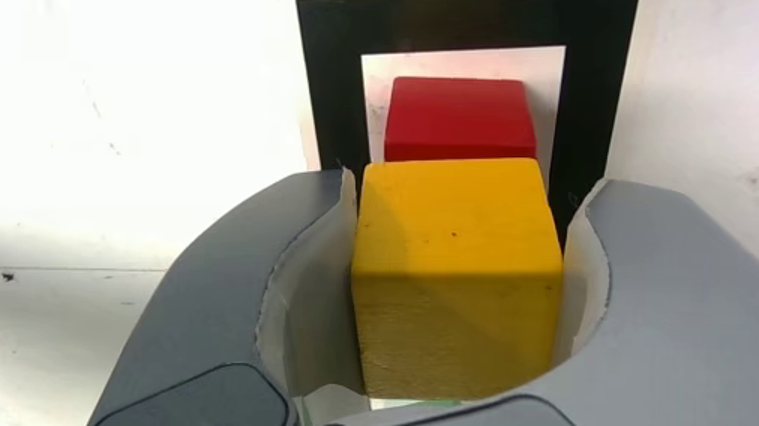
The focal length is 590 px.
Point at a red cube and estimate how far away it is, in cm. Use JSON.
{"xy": [459, 119], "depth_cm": 16.4}
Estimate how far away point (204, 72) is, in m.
0.193
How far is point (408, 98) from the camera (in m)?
0.174
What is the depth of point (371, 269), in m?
0.111
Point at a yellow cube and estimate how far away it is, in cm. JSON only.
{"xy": [456, 275], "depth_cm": 10.8}
